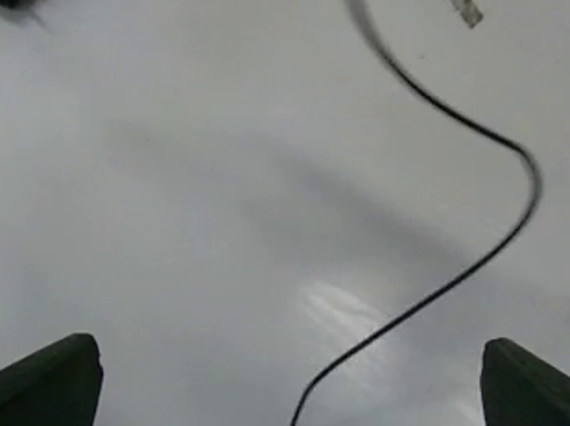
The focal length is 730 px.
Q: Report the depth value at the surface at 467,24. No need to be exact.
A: ~39 centimeters.
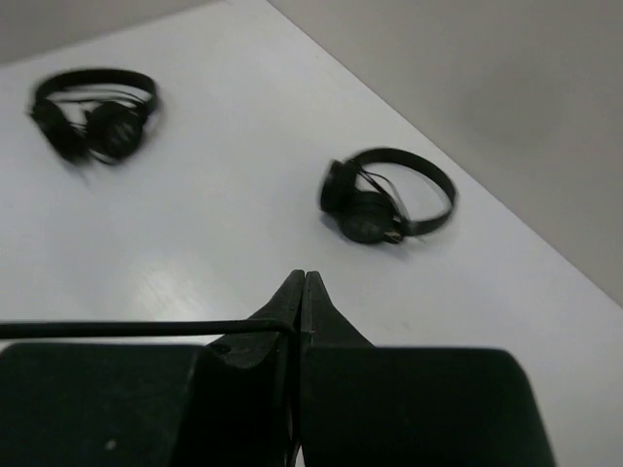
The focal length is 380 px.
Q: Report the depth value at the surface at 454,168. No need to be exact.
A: ~57 centimeters.
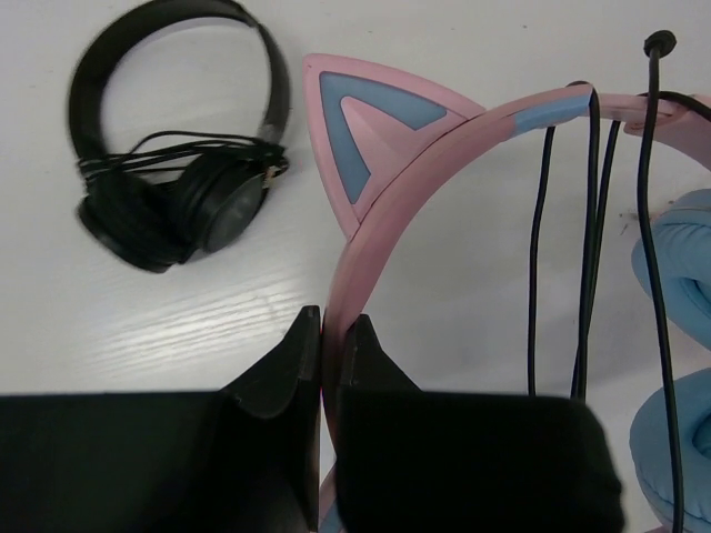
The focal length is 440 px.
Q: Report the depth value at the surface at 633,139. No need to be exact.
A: ~33 centimeters.
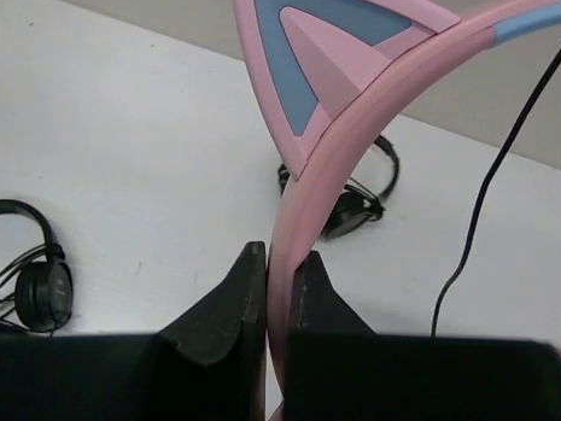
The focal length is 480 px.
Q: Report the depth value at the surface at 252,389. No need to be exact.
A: ~8 centimeters.
